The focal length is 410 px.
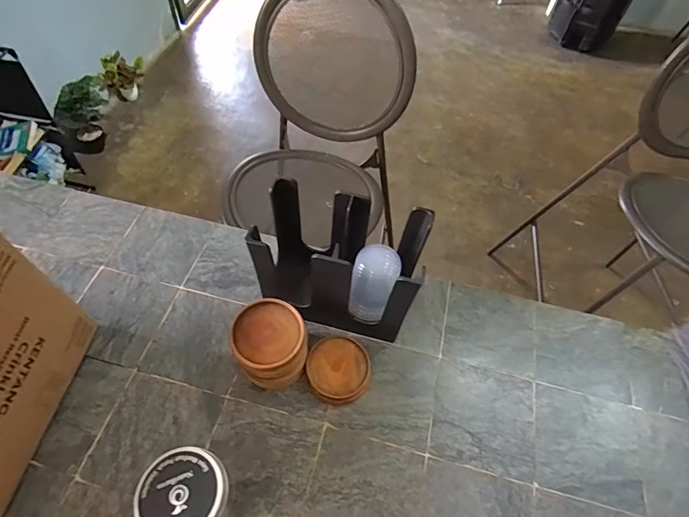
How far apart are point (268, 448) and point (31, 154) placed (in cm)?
174.0

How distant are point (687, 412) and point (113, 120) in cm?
255.7

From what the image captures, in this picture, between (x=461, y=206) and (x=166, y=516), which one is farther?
(x=461, y=206)

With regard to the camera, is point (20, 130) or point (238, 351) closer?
point (238, 351)

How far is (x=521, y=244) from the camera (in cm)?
185.2

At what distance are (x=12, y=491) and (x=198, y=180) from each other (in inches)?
67.65

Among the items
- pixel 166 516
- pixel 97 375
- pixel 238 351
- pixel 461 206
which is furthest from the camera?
pixel 461 206

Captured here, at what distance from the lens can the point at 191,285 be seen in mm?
709

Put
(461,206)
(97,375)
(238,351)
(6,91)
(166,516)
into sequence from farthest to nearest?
(461,206) > (6,91) > (97,375) > (238,351) > (166,516)

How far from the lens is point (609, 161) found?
4.099 feet

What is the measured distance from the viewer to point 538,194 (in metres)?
2.03

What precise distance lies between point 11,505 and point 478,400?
640 millimetres

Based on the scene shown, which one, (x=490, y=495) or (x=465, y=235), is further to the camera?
(x=465, y=235)

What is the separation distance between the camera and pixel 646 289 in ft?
5.58

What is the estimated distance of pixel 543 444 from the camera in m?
0.59

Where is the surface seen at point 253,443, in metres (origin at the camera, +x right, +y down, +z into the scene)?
(-0.127, 0.258, 0.577)

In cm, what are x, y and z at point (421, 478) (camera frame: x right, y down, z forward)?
(10.4, 29.9, 56.1)

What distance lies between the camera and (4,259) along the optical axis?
462mm

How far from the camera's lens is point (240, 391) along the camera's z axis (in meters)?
0.61

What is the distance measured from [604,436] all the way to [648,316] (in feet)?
4.63

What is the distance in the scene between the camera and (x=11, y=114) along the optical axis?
5.366 ft

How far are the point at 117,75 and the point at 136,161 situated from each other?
1.848 ft

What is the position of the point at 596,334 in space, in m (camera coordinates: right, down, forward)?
(0.424, 0.128, 0.695)
